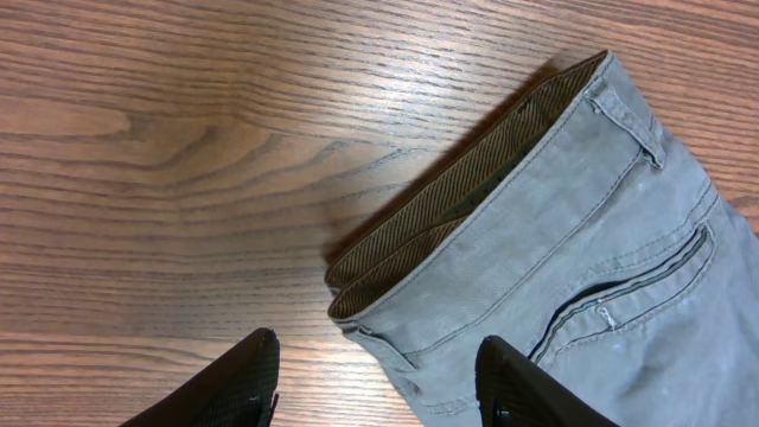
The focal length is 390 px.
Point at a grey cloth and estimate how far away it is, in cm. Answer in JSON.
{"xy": [573, 248], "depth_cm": 20.9}
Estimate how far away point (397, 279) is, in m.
0.187
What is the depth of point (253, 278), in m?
0.213
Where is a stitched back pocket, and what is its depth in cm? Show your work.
Location: (614, 304)
Edges: (534, 349), (713, 251)
Span in the image = √((713 - 534)² + (349 - 251)²) = 204 px
Physical span ≈ 12.8 cm
Depth = focal length × physical span / span in the image = 390 × 12.8 / 204 = 24.5 cm
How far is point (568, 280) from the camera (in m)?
0.218
